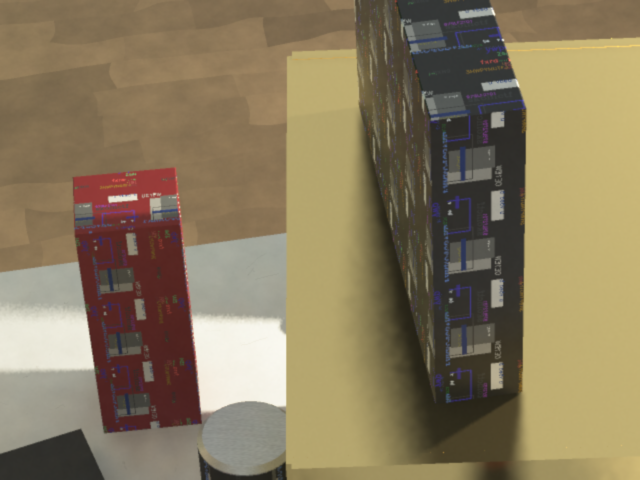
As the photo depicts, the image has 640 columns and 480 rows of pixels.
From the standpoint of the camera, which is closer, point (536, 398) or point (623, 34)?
point (536, 398)

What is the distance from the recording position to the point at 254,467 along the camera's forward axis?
5.765ft

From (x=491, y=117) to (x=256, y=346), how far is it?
28.29 inches

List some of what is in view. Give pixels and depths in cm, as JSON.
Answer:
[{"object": "box", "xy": [137, 299], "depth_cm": 184.9}]

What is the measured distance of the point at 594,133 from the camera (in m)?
1.641

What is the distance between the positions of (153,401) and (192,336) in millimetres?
74

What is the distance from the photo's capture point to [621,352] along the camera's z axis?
1485 millimetres

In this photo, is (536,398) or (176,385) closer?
(536,398)

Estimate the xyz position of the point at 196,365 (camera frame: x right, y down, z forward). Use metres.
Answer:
(-0.098, 0.099, 1.945)

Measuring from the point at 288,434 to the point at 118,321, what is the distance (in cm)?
44.0

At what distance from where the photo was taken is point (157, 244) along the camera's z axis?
1814 millimetres

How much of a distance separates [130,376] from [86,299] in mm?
88

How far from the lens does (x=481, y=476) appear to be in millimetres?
1430

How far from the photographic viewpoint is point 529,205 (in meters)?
1.589

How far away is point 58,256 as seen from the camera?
10.374 feet

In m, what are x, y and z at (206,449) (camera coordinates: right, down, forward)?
(-0.082, 0.151, 1.772)

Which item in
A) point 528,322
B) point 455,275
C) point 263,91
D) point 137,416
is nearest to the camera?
point 455,275

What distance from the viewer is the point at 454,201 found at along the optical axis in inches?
53.36
